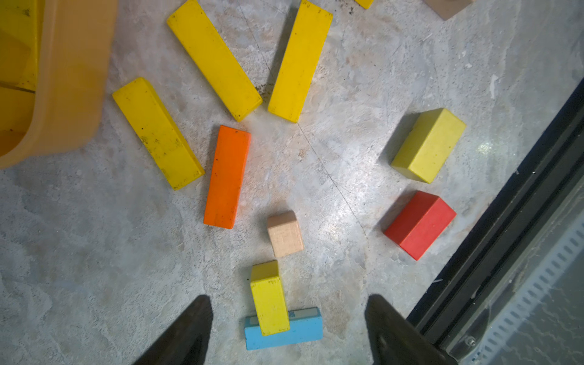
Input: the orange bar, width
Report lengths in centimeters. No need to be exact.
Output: 3 cm
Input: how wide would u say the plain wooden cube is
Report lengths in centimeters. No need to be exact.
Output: 3 cm
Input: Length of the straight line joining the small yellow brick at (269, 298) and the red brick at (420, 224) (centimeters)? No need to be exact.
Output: 16 cm
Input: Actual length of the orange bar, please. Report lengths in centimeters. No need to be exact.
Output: 9 cm
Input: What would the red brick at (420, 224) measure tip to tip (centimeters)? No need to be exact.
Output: 6 cm
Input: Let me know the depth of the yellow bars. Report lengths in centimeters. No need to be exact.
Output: 17 cm
